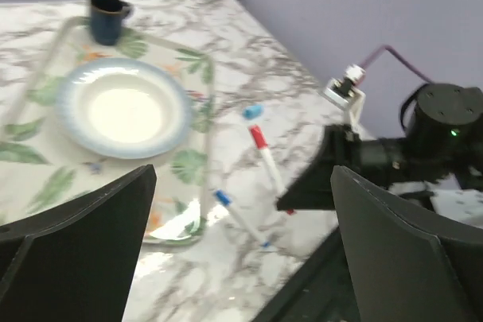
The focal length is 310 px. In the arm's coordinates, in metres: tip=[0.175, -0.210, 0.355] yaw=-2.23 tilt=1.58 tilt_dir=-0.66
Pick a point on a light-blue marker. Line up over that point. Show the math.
Light-blue marker: pixel (221, 196)
Going straight down, the gripper lands at: (147, 312)
Error right in the image ≈ 0.083 m
Error up in the image ≈ 0.179 m
Image right, in the arm's axes = (cos(yaw), sin(yaw)) = (cos(-2.23), sin(-2.23)) = (-0.612, -0.790)
Image up, in the arm's axes = (-sin(yaw), cos(yaw)) = (0.790, -0.612)
Move = error right × image right + error up × image up = 0.083 × (-0.612, -0.790) + 0.179 × (0.790, -0.612) = (0.091, -0.175) m
Target = tip + move = (0.175, -0.210) + (0.091, -0.175) = (0.266, -0.385) m
Length of the move = √(0.091² + (-0.175)²) = 0.197 m
Lined up before the move (within 0.02 m)? 0.197 ≥ 0.02, so no
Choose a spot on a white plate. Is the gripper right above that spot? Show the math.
White plate: pixel (122, 107)
Going straight down, the gripper lands at: (147, 312)
Error right in the image ≈ -0.110 m
Error up in the image ≈ 0.298 m
Image right, in the arm's axes = (cos(yaw), sin(yaw)) = (cos(-2.23), sin(-2.23)) = (-0.612, -0.790)
Image up, in the arm's axes = (-sin(yaw), cos(yaw)) = (0.790, -0.612)
Move = error right × image right + error up × image up = -0.110 × (-0.612, -0.790) + 0.298 × (0.790, -0.612) = (0.303, -0.095) m
Target = tip + move = (0.175, -0.210) + (0.303, -0.095) = (0.478, -0.305) m
Length of the move = √(0.303² + (-0.095)²) = 0.318 m
Lined up (within 0.02 m)? 0.318 ≥ 0.02, so no
